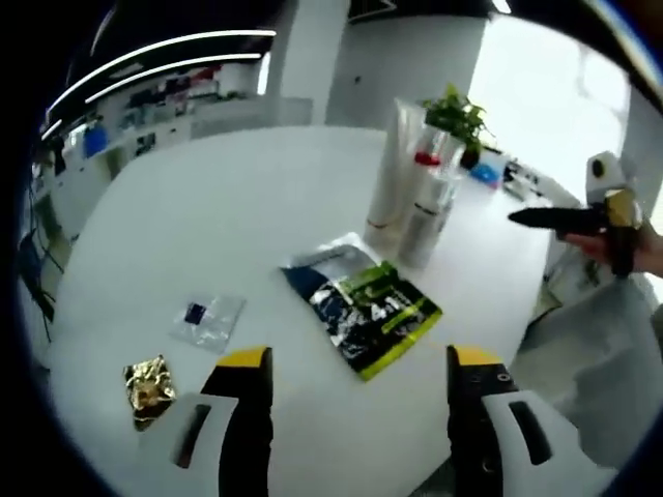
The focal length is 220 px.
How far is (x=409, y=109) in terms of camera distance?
18.4 cm

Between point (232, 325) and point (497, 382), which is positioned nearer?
point (497, 382)

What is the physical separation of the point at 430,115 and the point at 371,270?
908mm

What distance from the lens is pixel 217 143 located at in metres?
0.62

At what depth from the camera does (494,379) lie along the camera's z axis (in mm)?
69

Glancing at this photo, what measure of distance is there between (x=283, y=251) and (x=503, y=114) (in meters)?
2.41

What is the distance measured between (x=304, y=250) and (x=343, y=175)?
276 millimetres

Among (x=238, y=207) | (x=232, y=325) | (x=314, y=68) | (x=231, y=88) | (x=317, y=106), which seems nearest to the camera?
(x=232, y=325)

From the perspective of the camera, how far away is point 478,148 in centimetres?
80.1

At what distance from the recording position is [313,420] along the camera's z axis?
0.417ft

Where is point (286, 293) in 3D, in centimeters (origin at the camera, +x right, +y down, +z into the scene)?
(-6.7, 3.9, 21.2)

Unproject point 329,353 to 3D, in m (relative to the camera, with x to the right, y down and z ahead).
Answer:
(-0.019, 0.084, 0.174)

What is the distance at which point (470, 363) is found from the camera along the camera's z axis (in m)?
0.08

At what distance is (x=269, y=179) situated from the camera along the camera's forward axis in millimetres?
408

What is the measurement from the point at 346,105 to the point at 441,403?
135.14 inches

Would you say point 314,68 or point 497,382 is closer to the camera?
point 497,382

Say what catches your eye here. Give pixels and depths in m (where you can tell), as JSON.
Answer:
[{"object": "white table", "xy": [186, 238], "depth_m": 0.241}, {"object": "flat green sachet", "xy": [375, 317], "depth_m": 0.206}, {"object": "bottles", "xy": [414, 197]}]

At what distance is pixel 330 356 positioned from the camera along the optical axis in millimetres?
172
